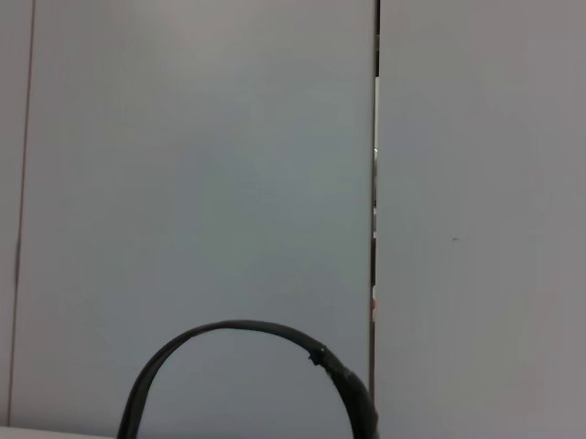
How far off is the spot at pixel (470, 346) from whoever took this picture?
0.518 m.
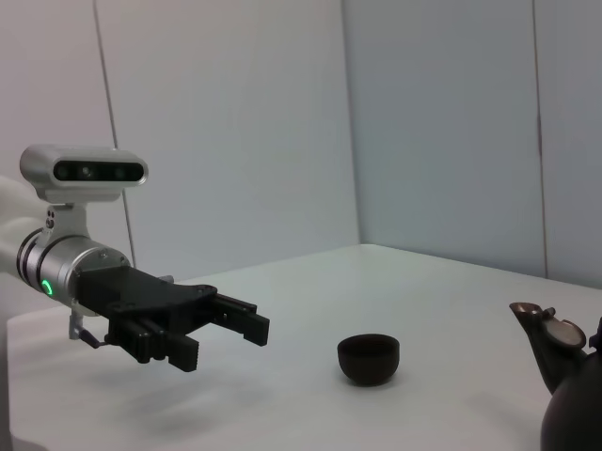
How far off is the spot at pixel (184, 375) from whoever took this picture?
0.529 m.
